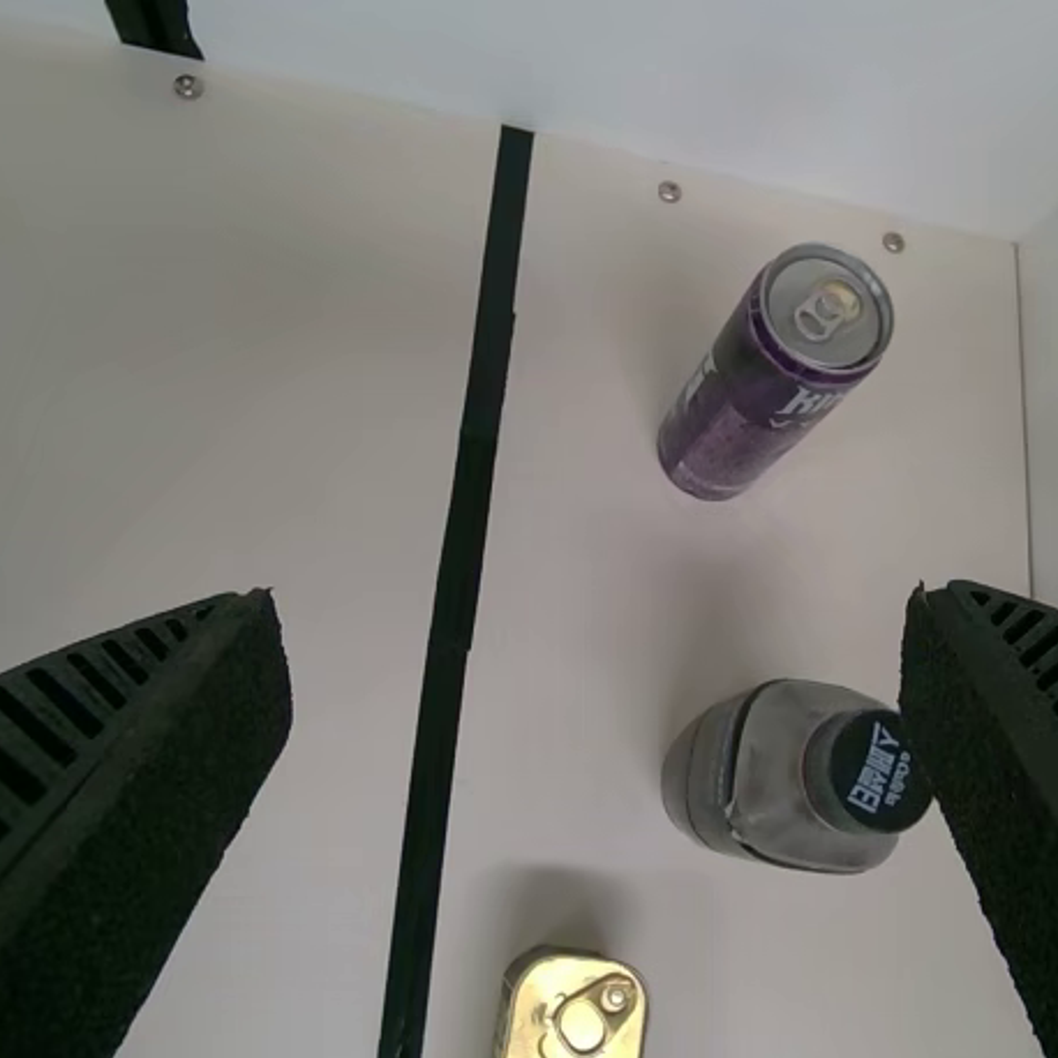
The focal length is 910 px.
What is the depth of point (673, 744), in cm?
43.2
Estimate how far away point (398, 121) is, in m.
0.485
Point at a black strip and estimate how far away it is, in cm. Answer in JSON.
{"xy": [460, 567], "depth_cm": 43.3}
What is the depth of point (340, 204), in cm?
46.5
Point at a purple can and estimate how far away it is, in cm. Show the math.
Position in the image: (809, 329)
Opposite edges: (724, 328), (817, 421)
Apparent size = sqrt((817 - 724)**2 + (421 - 328)**2) = 132 px
True size ~ 5.3 cm
Distance = focal length * true size / apparent size = 910 * 5.3 / 132 = 36.5 cm
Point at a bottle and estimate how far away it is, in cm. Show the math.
Position in the image: (793, 775)
Opposite edges: (783, 864), (814, 682)
Apparent size = sqrt((814 - 783)**2 + (864 - 682)**2) = 185 px
True size ~ 6.4 cm
Distance = focal length * true size / apparent size = 910 * 6.4 / 185 = 31.5 cm
